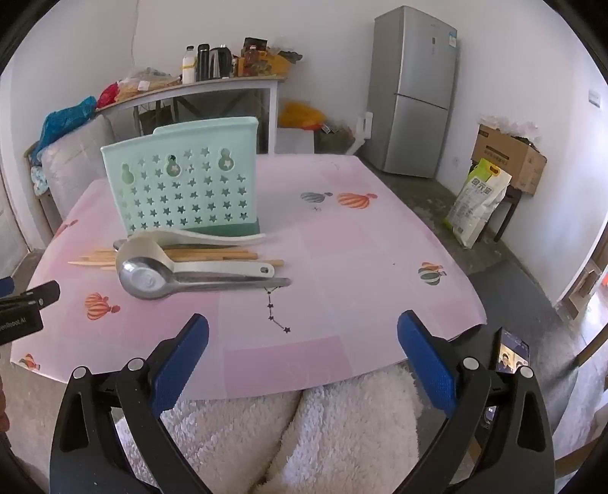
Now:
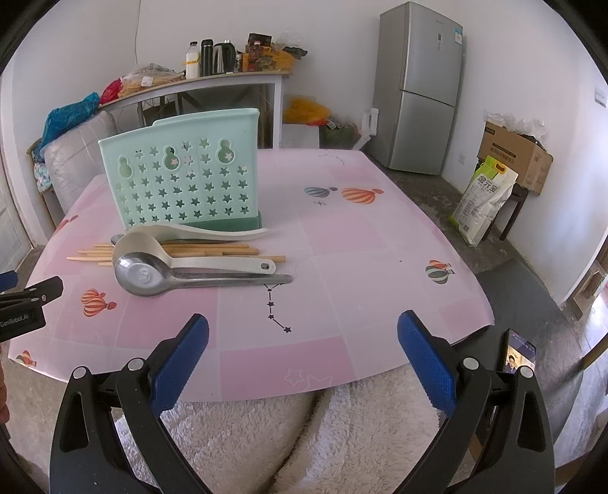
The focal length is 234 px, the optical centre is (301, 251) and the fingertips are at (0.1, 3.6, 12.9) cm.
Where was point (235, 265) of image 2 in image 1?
[235, 269]
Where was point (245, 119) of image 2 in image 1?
[245, 128]
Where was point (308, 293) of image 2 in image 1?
[306, 296]
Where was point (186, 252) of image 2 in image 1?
[188, 257]
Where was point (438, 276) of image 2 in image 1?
[430, 278]
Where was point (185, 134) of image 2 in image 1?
[186, 143]
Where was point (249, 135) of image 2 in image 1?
[248, 144]
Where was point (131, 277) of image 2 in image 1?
[135, 281]
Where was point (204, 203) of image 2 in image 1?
[204, 210]
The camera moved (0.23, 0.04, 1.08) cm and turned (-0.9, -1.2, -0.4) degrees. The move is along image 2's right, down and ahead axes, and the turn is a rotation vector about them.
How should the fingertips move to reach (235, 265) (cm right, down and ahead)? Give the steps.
In image 1: (235, 269)
Lens distortion: small
With the camera's turn undone = (235, 269) rotated by (0.9, 1.2, 0.4) degrees = (240, 265)
Shift in x = 240 - 235 = 5 px, too small to triangulate
Estimated depth ≈ 21.2 cm
Right of the camera ≈ -6.2 cm
Down from the camera ≈ 1.4 cm
Offset = (right, down, depth) - fingertips = (-6.2, 1.4, 21.2) - (0.1, 3.6, 12.9) = (-6.3, -2.2, 8.3) cm
Between the fingers? no
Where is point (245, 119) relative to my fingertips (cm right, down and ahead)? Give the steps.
In image 1: (245, 128)
Lens distortion: too large to triangulate
Estimated depth ≈ 19.0 cm
Right of the camera ≈ -5.2 cm
Down from the camera ≈ -12.4 cm
Offset = (right, down, depth) - fingertips = (-5.2, -12.4, 19.0) - (0.1, 3.6, 12.9) = (-5.3, -16.0, 6.1) cm
Between the fingers? no
